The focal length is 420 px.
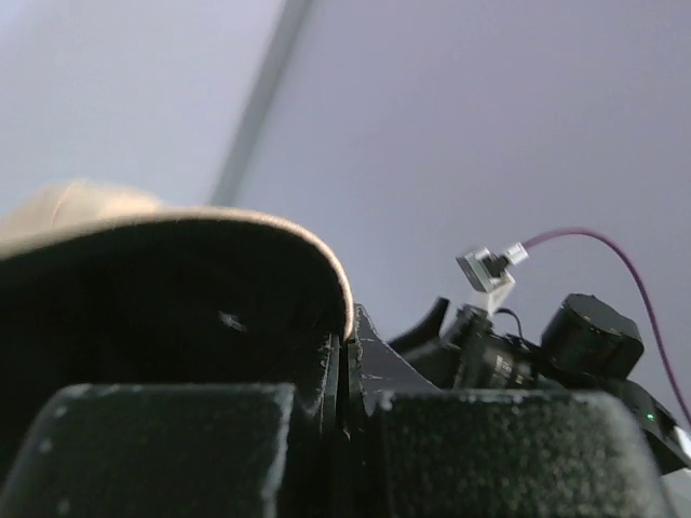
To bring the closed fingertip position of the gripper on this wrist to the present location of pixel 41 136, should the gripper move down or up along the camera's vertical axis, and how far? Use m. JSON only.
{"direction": "up", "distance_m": 0.174}

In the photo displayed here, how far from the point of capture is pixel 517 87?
2.006ft

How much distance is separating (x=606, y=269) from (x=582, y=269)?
0.108 ft

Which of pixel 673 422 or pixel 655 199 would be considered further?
pixel 655 199

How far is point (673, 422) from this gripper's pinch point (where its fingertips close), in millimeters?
420

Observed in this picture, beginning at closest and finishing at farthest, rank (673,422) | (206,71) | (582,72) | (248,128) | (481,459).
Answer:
(481,459) → (673,422) → (582,72) → (206,71) → (248,128)

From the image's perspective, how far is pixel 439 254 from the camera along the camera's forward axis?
75.6cm

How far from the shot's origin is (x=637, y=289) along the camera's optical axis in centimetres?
63.8

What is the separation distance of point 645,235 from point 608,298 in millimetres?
110

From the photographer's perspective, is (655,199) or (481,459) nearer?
(481,459)

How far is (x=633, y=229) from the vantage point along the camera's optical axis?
0.617m

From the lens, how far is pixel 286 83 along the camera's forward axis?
765 mm

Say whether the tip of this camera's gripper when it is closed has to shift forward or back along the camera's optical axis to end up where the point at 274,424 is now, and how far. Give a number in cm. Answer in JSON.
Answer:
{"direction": "back", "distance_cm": 11.6}

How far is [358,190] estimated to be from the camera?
0.782m

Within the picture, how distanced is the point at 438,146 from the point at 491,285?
362mm

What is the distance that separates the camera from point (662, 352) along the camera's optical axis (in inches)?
24.83

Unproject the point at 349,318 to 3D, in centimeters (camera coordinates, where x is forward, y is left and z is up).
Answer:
(12.1, 0.0, -1.6)

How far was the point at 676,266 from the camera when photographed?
0.612m

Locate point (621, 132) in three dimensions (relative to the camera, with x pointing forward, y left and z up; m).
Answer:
(0.578, -0.377, 0.180)

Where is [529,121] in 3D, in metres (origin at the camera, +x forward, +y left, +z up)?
(0.620, -0.267, 0.209)

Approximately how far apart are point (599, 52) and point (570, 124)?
0.310 feet

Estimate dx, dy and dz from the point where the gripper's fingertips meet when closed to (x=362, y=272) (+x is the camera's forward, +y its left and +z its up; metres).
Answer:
(0.692, -0.028, -0.002)

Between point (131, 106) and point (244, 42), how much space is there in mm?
225

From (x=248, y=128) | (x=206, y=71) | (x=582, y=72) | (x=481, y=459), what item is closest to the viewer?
(x=481, y=459)

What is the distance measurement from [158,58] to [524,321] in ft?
2.315

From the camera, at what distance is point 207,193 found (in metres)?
0.919

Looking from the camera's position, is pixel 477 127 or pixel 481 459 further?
pixel 477 127
